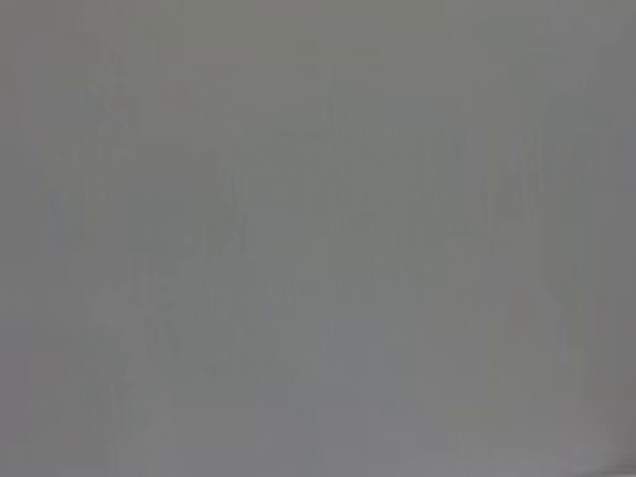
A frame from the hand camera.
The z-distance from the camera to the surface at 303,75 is 255 millimetres.
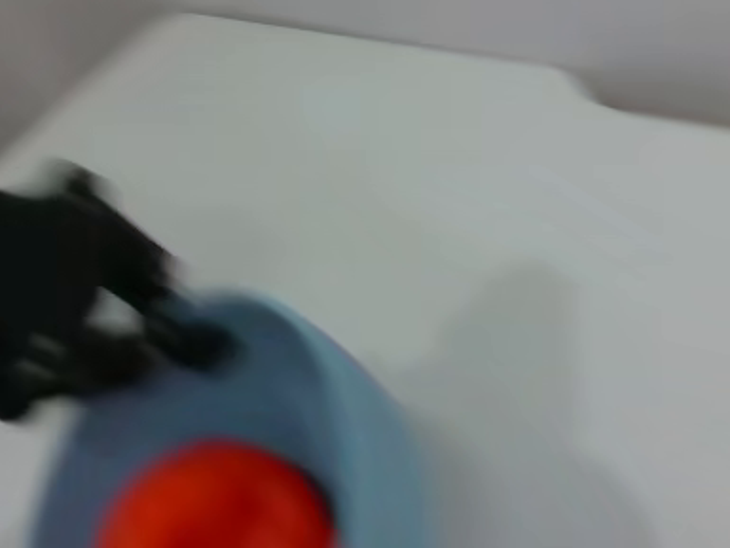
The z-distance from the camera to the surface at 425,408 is 454 millimetres.
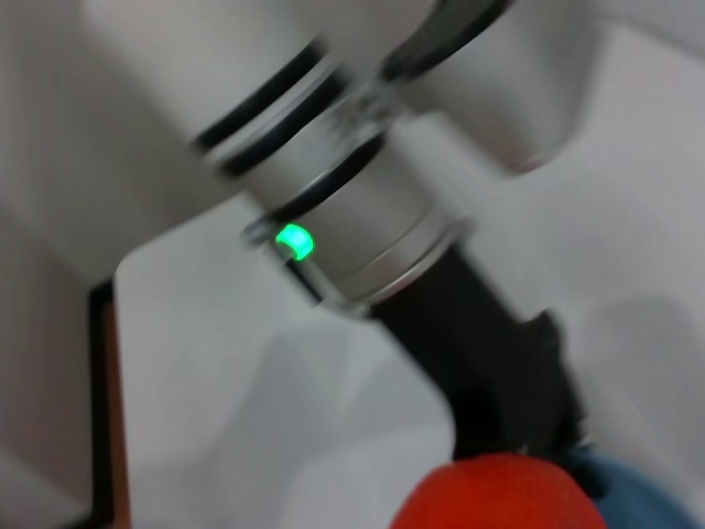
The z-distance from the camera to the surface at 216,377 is 495 millimetres.
